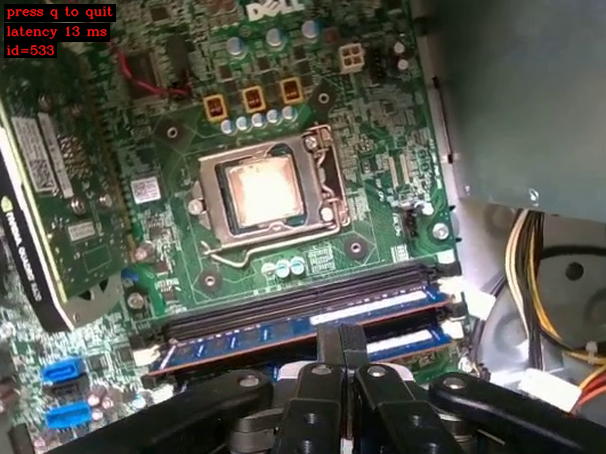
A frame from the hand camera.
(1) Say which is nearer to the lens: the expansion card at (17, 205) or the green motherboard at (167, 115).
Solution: The expansion card
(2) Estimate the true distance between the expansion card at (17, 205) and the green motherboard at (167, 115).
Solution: ~86 mm
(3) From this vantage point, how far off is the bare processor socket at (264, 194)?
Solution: ~218 mm
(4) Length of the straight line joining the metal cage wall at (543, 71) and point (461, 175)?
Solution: ~89 mm
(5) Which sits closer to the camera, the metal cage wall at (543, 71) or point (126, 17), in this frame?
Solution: The metal cage wall at (543, 71)
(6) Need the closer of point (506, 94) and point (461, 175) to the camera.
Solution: Point (506, 94)
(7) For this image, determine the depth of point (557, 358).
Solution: ~242 mm
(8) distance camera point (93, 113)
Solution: ~209 mm
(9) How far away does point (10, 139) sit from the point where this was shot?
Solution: ~146 mm
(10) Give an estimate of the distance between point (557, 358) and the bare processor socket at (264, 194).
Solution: ~180 mm
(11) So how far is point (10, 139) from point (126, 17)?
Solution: ~96 mm
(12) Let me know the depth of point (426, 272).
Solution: ~220 mm
